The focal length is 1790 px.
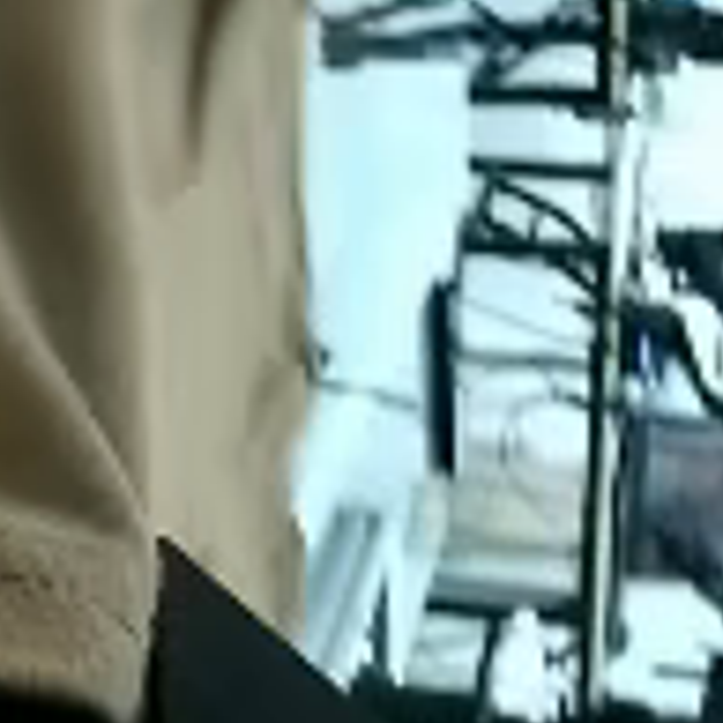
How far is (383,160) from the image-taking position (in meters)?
1.000

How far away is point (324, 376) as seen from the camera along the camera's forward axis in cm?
89.2

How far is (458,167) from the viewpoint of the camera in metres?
1.276

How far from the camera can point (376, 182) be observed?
0.991 meters

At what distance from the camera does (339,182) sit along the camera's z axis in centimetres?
89.0

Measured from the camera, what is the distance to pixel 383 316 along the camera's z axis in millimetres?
1048

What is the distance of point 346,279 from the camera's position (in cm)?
94.1
